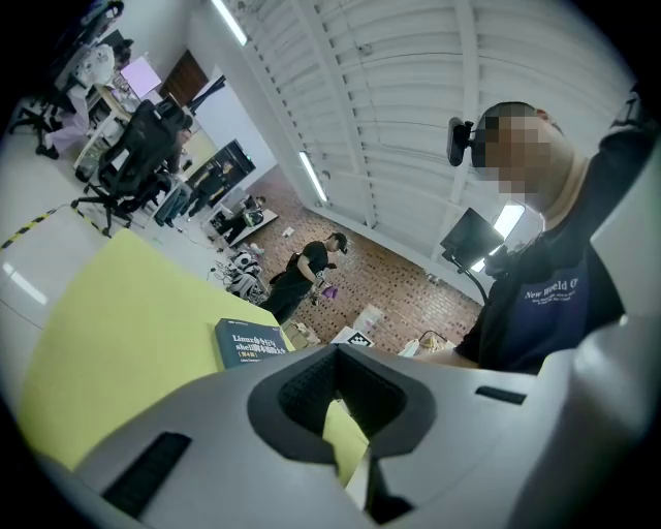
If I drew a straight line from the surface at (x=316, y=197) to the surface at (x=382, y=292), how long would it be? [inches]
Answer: The vector from the surface at (x=316, y=197) to the surface at (x=382, y=292) has a length of 128.3in.
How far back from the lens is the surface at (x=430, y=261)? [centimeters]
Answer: In this image, the depth of the surface at (x=430, y=261) is roughly 258.7cm.
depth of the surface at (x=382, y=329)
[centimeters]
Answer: In this image, the depth of the surface at (x=382, y=329) is roughly 234.2cm.
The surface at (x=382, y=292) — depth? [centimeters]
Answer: From the lens, the surface at (x=382, y=292) is about 263.1cm away.
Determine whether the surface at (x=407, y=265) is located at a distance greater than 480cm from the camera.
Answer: No.
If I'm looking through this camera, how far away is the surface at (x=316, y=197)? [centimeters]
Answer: The surface at (x=316, y=197) appears at a camera distance of 430.6cm.
